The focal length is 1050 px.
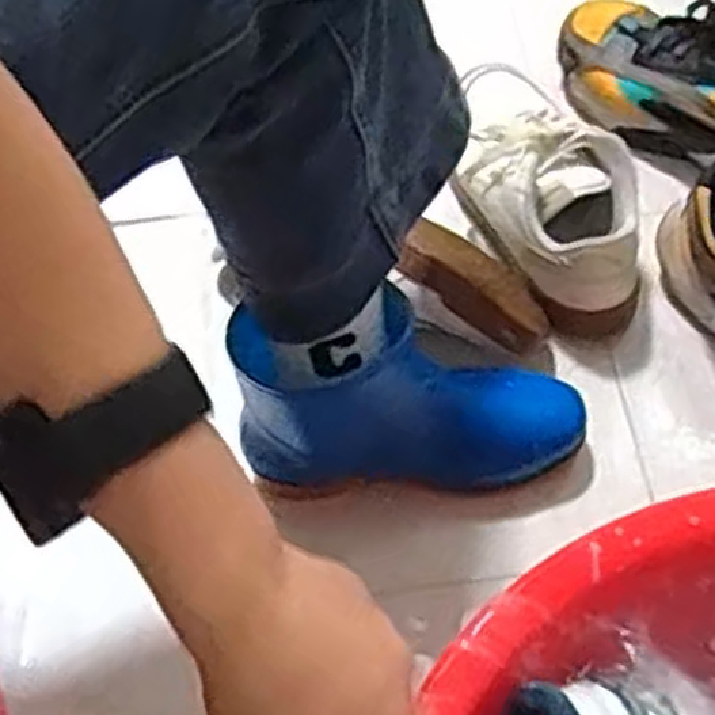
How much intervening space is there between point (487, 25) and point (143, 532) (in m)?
1.038

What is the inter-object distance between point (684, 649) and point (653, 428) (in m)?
0.282

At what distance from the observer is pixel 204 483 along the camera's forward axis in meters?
0.327

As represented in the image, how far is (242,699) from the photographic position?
0.339 meters

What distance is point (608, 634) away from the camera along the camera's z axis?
546mm

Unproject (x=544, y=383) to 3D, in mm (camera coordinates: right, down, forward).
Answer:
(134, 19, 749)

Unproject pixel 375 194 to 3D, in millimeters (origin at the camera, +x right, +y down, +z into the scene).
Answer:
(10, -91, 596)

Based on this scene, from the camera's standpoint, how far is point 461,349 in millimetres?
784

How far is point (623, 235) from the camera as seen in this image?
0.770 metres

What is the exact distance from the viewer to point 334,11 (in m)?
0.474

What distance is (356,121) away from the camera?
537 millimetres

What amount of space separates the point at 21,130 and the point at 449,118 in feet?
1.296

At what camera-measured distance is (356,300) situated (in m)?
0.637

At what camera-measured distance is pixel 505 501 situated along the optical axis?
74.6 centimetres

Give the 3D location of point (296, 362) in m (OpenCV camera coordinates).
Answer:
(-0.037, 0.004, 0.653)
